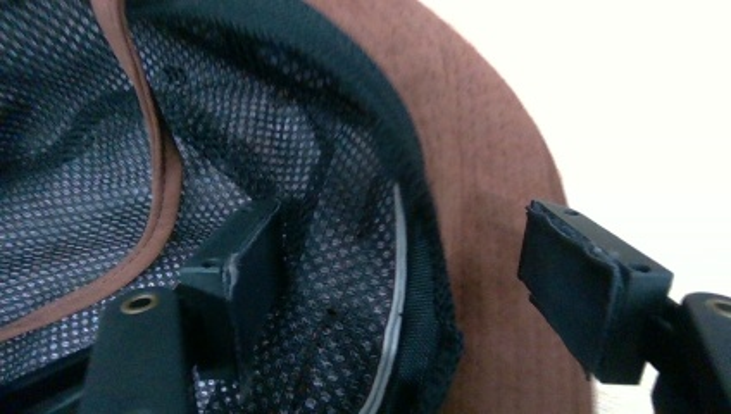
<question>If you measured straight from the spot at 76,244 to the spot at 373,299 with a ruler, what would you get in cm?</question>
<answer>9.4</answer>
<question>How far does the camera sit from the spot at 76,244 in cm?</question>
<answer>11.4</answer>
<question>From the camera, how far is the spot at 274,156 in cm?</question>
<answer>10.5</answer>
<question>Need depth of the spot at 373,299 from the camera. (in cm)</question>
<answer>9.5</answer>
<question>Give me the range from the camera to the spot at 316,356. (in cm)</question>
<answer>9.3</answer>
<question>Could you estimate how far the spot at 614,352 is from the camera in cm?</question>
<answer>6.8</answer>
